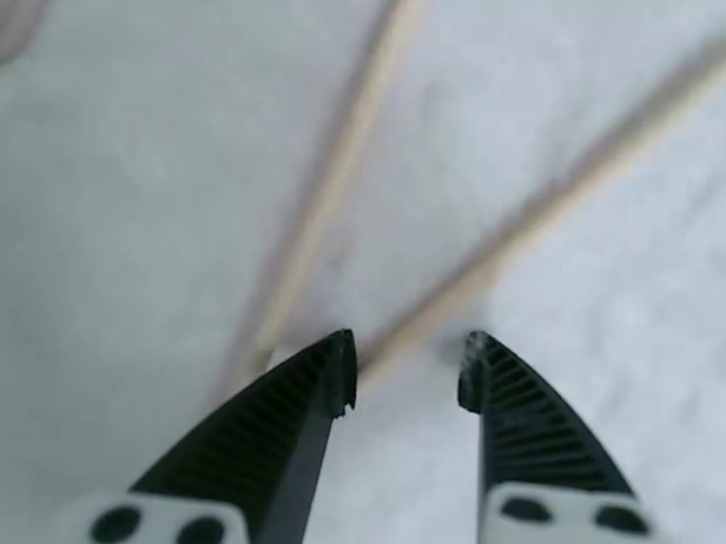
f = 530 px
Which sits in front relative to the camera, the spot at (x=509, y=530) or the spot at (x=172, y=298)? Answer in JSON.

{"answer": "spot at (x=509, y=530)"}

Which sits in front relative to the camera, the spot at (x=615, y=118) or the spot at (x=200, y=400)? Answer in JSON.

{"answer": "spot at (x=615, y=118)"}

What distance is the spot at (x=180, y=331) from the camera at (cm)? Round it. Answer in JSON.

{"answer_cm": 17}

Quick one: depth of the spot at (x=11, y=179) (cm)? Round it. Answer in JSON.

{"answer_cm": 15}

What's the depth of the spot at (x=398, y=285) in this frame (cm)? Round it. Answer in JSON.

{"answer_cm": 16}

